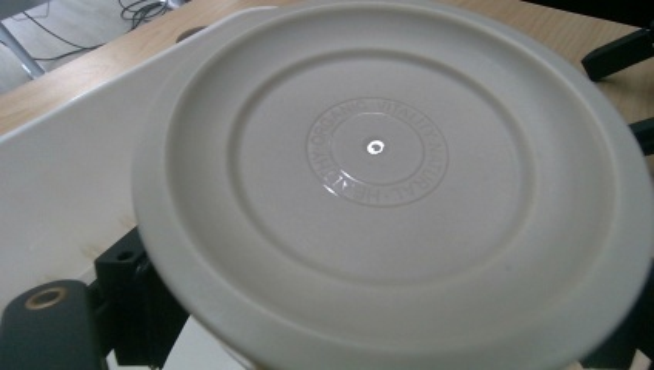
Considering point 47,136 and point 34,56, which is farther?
point 34,56

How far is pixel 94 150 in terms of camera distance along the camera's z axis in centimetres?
17.1

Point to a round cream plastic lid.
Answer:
(386,178)

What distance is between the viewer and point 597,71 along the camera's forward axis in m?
0.273

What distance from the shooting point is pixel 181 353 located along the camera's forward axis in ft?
0.571

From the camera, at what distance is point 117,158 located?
18.1cm

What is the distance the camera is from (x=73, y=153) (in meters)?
0.164

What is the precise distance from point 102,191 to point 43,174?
2.8 cm

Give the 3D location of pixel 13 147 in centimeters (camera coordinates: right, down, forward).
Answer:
(-13.8, -1.7, 14.6)

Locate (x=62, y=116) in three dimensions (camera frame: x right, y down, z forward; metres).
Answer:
(-0.123, -0.032, 0.154)

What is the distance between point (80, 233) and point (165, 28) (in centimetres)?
29.0

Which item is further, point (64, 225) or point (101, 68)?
point (101, 68)

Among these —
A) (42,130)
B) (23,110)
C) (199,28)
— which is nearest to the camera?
(42,130)

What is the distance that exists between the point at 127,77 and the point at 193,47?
1.52 inches

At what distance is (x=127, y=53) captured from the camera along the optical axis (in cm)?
35.6

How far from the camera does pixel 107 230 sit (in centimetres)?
19.5

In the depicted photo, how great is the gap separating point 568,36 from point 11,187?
0.437 m

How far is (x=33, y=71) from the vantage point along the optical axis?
1367mm
